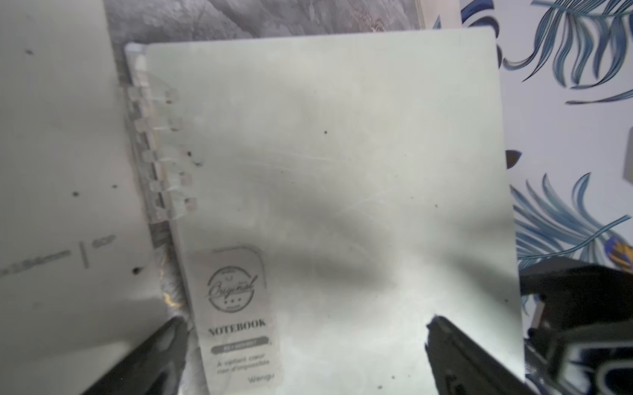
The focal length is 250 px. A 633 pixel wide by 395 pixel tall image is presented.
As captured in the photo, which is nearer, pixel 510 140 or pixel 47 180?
pixel 47 180

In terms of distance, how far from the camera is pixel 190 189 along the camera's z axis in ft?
0.33

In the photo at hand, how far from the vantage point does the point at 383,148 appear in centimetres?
11.6

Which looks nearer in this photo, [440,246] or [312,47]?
[312,47]

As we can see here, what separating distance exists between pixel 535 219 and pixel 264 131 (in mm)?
560

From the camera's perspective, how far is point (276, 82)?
4.06 inches

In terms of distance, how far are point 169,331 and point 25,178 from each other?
0.196 feet

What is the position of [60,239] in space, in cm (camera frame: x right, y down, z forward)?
(-7.8, 1.2, 7.5)

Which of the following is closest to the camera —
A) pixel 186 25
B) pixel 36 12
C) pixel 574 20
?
pixel 36 12

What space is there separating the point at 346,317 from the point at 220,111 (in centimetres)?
10.2

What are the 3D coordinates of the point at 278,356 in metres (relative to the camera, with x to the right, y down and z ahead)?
(-0.017, 0.067, 0.116)

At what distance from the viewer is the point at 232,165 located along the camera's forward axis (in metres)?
0.10

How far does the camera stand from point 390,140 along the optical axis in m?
0.12

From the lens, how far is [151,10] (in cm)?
8.8

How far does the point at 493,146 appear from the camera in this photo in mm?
126

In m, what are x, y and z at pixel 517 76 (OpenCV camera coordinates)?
(0.356, -0.202, 0.451)

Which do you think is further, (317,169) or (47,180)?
(317,169)

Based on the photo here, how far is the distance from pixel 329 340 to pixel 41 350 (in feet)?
0.33

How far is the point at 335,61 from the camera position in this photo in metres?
0.11

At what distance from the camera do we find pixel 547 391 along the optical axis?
15.3 centimetres

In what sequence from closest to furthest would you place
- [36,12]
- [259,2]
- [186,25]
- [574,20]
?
[36,12], [186,25], [259,2], [574,20]

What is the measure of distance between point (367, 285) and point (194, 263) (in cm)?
7.7

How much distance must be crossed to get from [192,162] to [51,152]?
0.04 m
